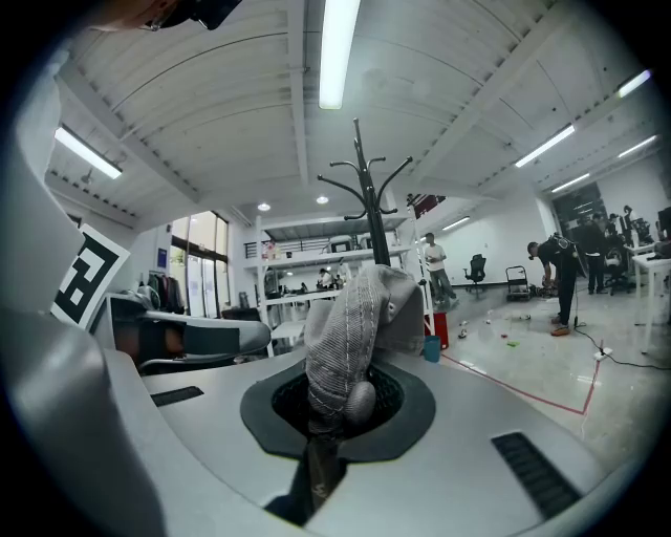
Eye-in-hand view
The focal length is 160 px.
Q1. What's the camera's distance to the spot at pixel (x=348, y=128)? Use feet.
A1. 4.9

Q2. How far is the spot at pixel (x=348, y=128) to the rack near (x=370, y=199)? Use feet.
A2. 5.5

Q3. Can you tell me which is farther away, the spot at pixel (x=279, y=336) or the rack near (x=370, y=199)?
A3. spot at pixel (x=279, y=336)

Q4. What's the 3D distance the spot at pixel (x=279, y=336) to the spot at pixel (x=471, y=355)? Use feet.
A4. 7.2

